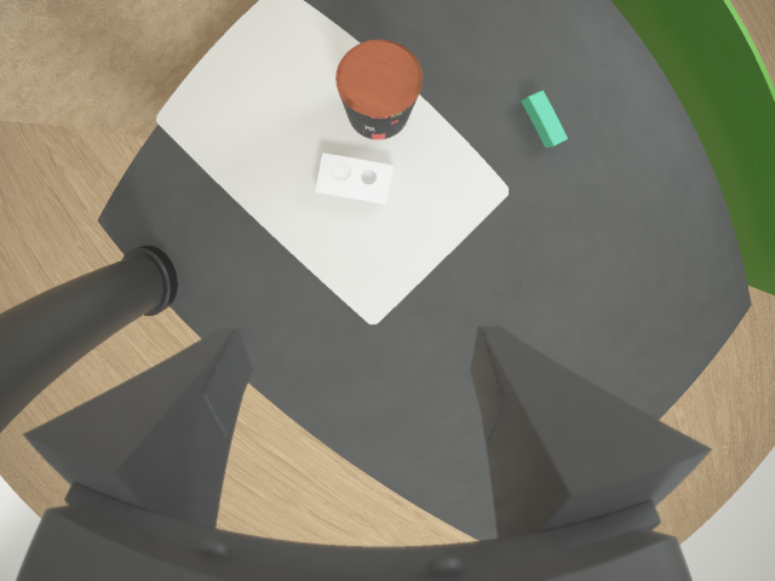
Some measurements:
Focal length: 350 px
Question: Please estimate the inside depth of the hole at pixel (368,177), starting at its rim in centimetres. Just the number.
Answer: 1.1

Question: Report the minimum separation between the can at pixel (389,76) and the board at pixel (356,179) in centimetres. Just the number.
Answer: 2.5

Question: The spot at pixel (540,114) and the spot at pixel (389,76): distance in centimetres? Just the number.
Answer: 19.9

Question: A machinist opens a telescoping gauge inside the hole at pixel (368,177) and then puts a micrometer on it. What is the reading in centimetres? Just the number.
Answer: 1.6

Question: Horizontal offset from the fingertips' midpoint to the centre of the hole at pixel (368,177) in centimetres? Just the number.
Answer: 6.1

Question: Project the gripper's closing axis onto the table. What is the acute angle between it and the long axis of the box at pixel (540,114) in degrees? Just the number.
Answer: 61

